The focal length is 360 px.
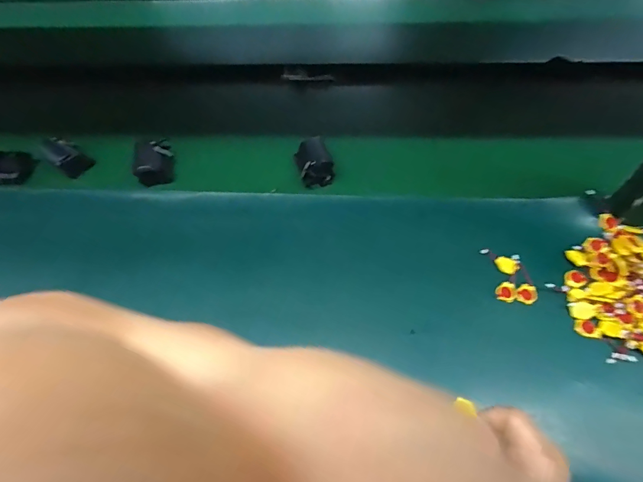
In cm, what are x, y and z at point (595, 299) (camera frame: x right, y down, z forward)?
(32.1, 6.8, 41.9)

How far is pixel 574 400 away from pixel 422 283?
199 millimetres

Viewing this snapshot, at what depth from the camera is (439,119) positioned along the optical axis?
0.762 metres

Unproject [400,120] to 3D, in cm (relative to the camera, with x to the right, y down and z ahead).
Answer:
(16.9, -25.8, 76.8)

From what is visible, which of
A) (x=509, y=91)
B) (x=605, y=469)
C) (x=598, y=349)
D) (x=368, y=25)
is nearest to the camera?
(x=605, y=469)

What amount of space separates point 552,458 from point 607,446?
0.400 feet

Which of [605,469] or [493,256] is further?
[493,256]

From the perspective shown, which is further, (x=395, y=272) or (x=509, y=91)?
(x=509, y=91)

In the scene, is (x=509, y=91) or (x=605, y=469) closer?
(x=605, y=469)

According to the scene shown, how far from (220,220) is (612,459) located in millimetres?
516

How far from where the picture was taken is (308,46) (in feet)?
3.162

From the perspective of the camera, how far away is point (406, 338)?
0.436 metres

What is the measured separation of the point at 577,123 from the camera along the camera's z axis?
66.1 centimetres

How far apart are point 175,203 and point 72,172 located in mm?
223

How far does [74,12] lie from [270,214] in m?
1.104

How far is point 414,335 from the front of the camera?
0.434 m

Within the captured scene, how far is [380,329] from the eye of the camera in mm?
449

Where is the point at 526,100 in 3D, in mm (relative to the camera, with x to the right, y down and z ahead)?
(402, -275, 700)

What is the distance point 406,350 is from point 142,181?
45.8 cm

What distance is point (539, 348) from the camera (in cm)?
41.1

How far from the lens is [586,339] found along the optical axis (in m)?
0.406

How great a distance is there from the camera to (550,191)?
51.9 cm

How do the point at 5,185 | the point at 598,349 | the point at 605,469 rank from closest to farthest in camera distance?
the point at 605,469 < the point at 598,349 < the point at 5,185
